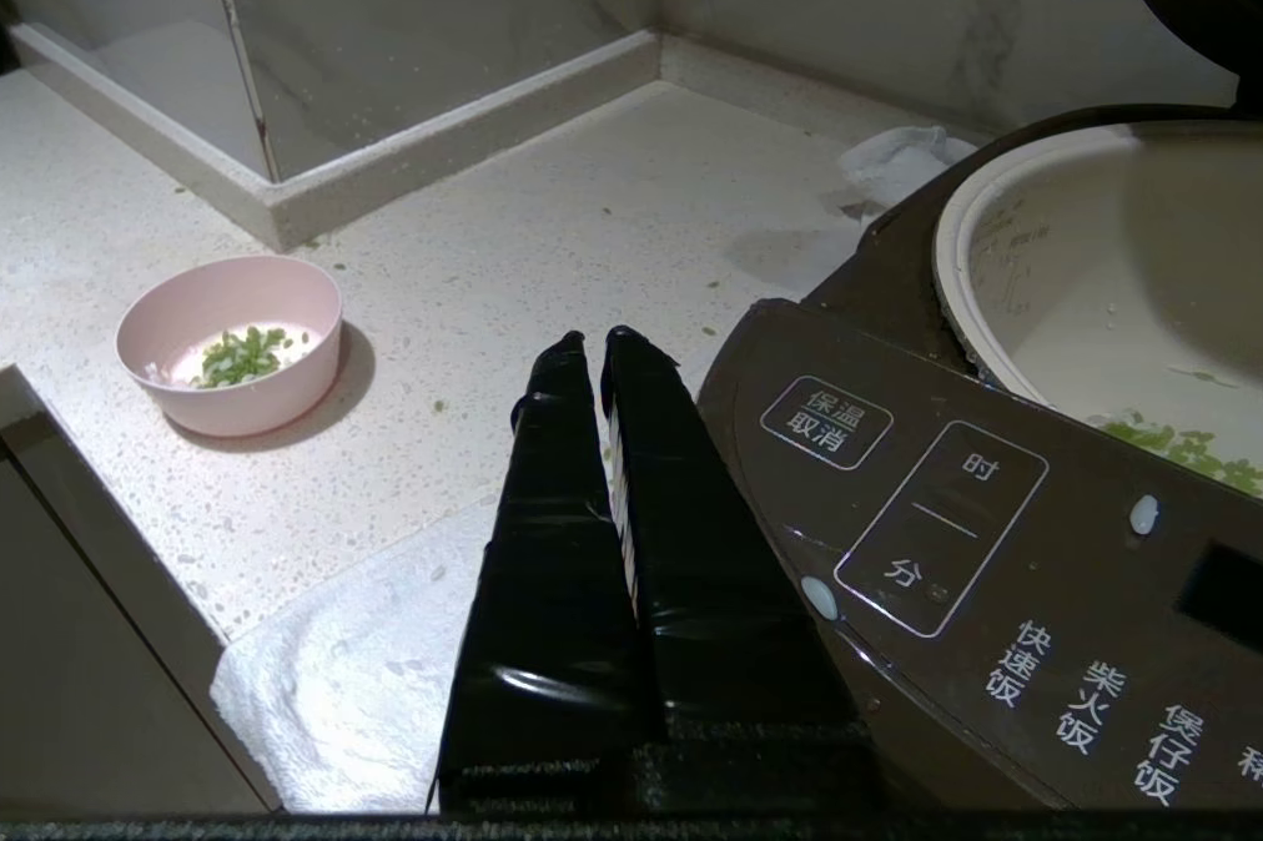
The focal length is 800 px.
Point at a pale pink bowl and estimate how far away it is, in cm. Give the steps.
Position in the image: (234, 293)
Opposite edges: (116, 346), (338, 346)
Apparent size = 338 − 116 = 222 px
Real size ≈ 12.3 cm
Depth = focal length × real size / apparent size = 800 × 12.3 / 222 = 44.3 cm
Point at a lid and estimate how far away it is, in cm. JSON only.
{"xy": [1243, 0], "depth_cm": 27.7}
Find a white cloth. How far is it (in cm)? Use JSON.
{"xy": [333, 680], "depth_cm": 32.8}
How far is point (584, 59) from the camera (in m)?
0.692
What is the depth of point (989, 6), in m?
0.544
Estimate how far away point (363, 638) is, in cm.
34.1
